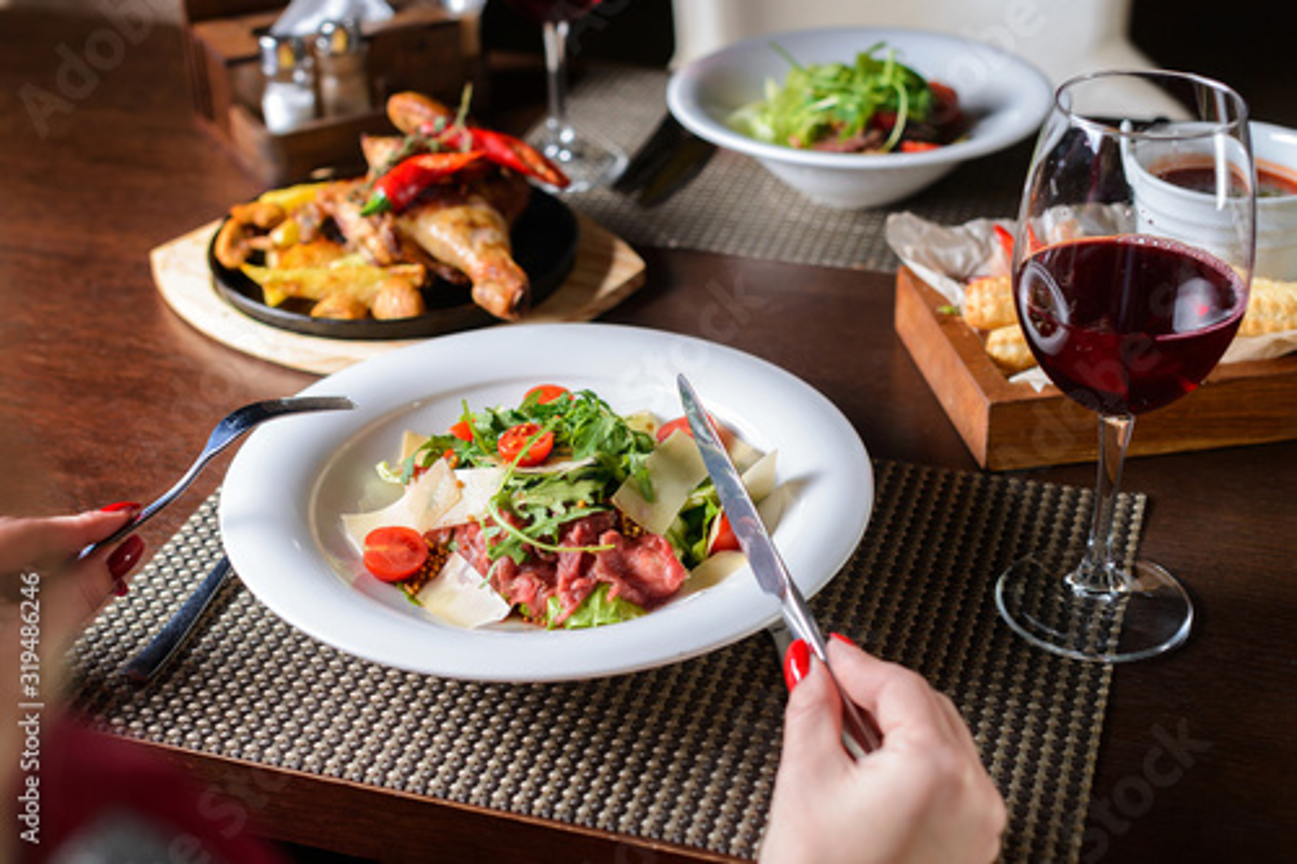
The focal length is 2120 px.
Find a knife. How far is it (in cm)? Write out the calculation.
Location: (769, 561)
Endpoints: (678, 377), (870, 751)
Apparent size = sqrt((870 - 678)^2 + (751 - 377)^2) = 420 px
True size ≈ 16.2 cm
Distance from the camera = focal length * true size / apparent size = 2120 * 16.2 / 420 = 81.8 cm
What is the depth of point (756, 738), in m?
0.81
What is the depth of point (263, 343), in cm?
108.7
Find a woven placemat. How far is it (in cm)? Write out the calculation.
Location: (642, 720)
Endpoints: (89, 712), (1108, 673)
Apparent size = sqrt((1108 - 89)^2 + (712 - 673)^2) = 1020 px
True size ≈ 39.9 cm
Distance from the camera = focal length * true size / apparent size = 2120 * 39.9 / 1020 = 82.9 cm
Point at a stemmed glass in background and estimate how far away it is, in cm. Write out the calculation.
Location: (1127, 312)
Endpoints: (1090, 655), (1153, 73)
Apparent size = sqrt((1153 - 1090)^2 + (655 - 73)^2) = 585 px
True size ≈ 22.6 cm
Distance from the camera = focal length * true size / apparent size = 2120 * 22.6 / 585 = 81.9 cm
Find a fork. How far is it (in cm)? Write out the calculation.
Location: (219, 444)
Endpoints: (81, 551), (346, 398)
Apparent size = sqrt((346 - 81)^2 + (551 - 398)^2) = 306 px
True size ≈ 13.3 cm
Distance from the camera = focal length * true size / apparent size = 2120 * 13.3 / 306 = 92.1 cm
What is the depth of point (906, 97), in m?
1.23
